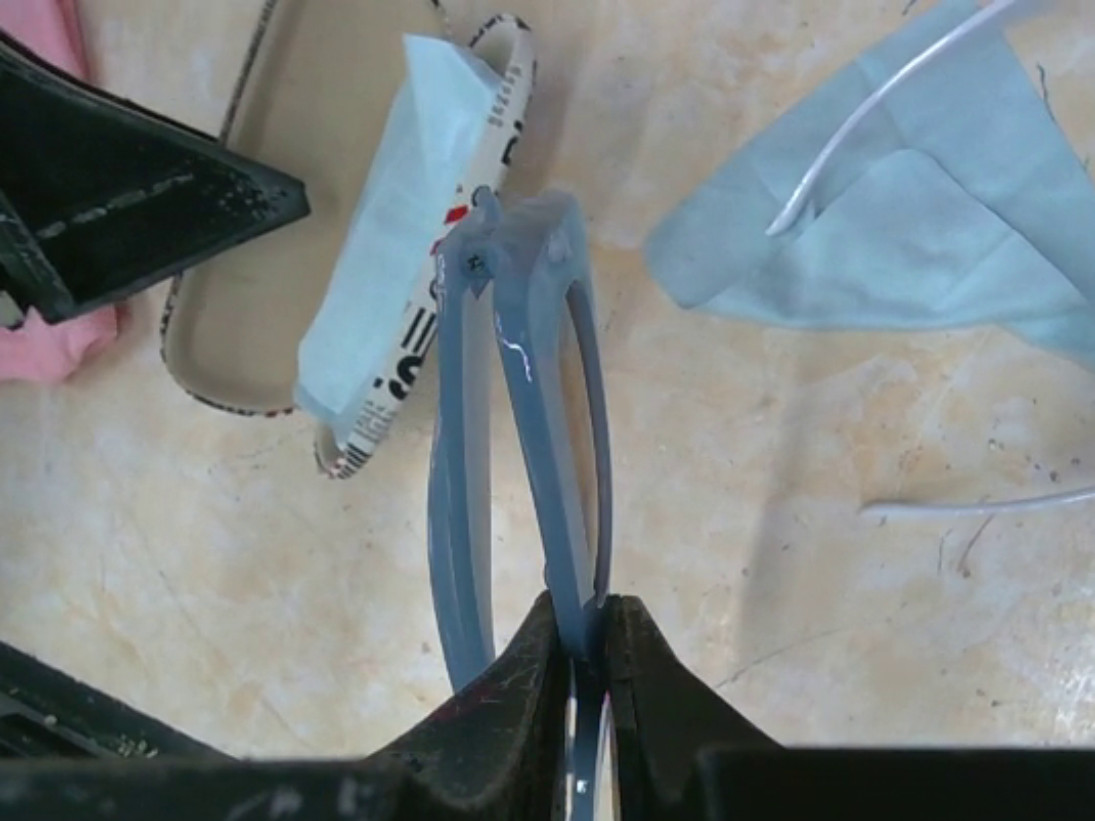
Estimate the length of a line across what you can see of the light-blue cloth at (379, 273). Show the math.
True span ≈ 12.7 cm
Endpoints: (329, 422), (456, 48)
Apparent span = sqrt((456 - 329)^2 + (422 - 48)^2) = 395 px
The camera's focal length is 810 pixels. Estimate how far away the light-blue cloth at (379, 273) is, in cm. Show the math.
Distance = focal length * true span / apparent span = 810 * 12.7 / 395 = 26.0 cm
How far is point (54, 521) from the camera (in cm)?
41.0
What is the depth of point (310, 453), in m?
0.354
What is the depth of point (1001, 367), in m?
0.258
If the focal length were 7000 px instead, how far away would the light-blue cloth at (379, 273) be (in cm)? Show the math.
Distance = focal length * true span / apparent span = 7000 * 12.7 / 395 = 225.1 cm
